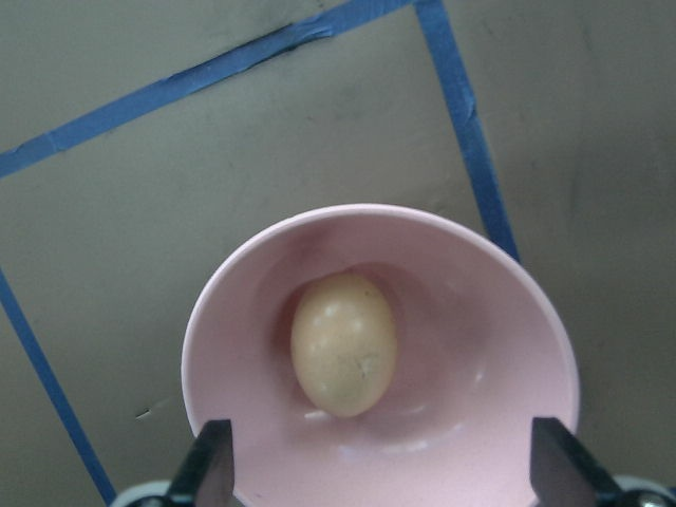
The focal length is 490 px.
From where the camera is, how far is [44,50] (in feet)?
0.70

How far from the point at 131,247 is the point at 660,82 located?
0.23m

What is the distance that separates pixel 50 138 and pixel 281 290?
0.13 meters

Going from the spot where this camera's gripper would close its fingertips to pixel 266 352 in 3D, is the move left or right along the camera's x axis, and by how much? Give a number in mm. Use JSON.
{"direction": "left", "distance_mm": 45}

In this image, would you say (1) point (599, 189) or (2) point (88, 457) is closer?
(1) point (599, 189)

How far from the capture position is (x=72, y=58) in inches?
8.36

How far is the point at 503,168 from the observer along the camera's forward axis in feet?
0.64

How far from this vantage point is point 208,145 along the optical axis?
21.1 cm

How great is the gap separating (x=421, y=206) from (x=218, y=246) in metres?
0.09

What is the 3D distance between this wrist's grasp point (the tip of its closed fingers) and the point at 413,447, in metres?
0.05

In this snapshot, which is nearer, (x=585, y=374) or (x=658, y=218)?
(x=658, y=218)

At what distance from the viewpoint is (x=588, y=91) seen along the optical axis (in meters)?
0.18

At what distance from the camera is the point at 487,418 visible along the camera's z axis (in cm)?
19.2

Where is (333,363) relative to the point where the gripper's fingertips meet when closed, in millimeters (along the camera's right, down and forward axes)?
(-15, -16, 27)

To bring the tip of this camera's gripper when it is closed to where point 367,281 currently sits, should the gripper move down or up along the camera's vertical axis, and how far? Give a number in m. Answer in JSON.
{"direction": "up", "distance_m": 0.047}

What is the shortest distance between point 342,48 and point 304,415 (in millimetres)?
158

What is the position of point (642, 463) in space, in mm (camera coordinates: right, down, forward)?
(132, 93, 214)

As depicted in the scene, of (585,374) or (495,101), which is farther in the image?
(585,374)

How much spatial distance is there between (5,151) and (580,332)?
0.27 metres

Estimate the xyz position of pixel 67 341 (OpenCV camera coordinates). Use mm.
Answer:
(-141, 46, 250)

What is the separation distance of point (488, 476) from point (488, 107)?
141 mm

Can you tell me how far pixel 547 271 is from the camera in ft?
0.66

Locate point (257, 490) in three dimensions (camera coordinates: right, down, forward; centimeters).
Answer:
(-3.5, 9.9, 20.2)

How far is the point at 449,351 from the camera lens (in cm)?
20.2

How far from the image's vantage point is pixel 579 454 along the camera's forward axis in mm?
121

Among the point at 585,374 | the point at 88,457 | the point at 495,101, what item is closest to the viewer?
the point at 495,101

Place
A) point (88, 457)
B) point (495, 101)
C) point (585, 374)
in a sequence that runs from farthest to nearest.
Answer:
1. point (88, 457)
2. point (585, 374)
3. point (495, 101)
